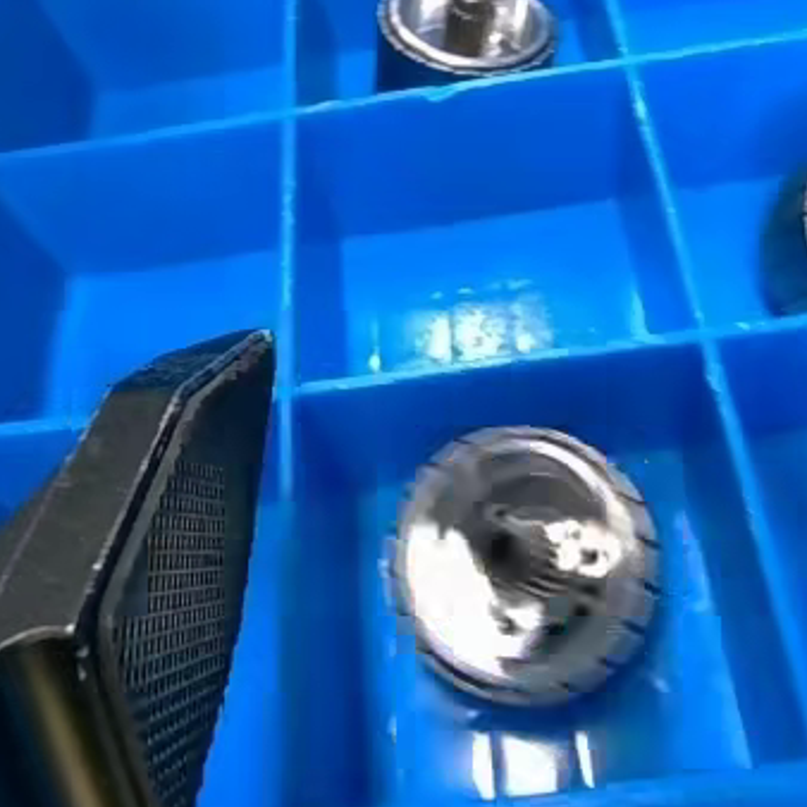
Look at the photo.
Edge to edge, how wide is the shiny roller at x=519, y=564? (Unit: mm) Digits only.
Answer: 34
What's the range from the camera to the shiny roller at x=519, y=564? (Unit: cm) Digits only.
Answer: 11.9
